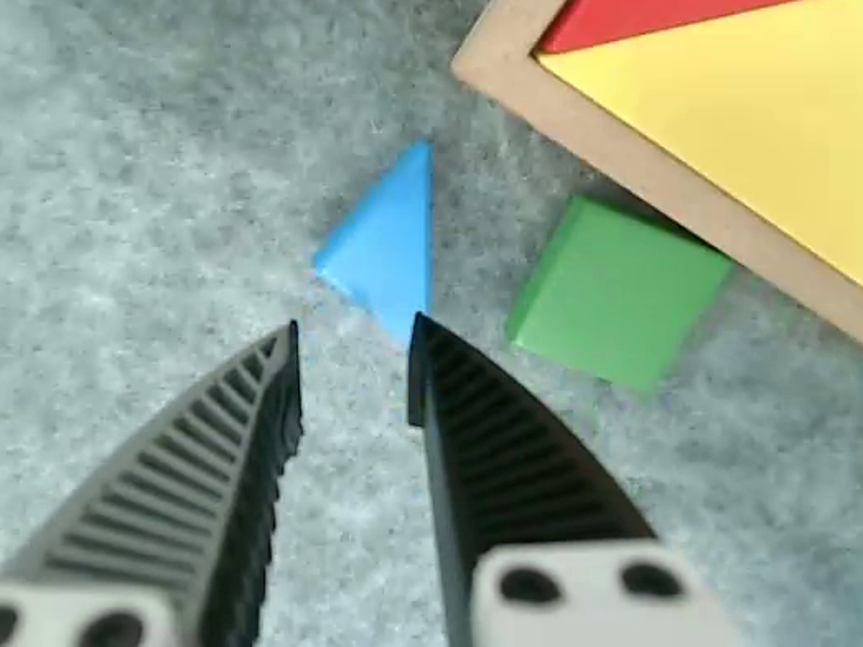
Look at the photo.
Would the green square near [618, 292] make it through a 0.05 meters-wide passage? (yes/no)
yes

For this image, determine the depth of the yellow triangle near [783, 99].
0.138 meters from the camera.

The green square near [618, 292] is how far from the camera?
0.155 meters.

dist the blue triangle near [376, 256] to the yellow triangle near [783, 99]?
That's roughly 0.082 meters.

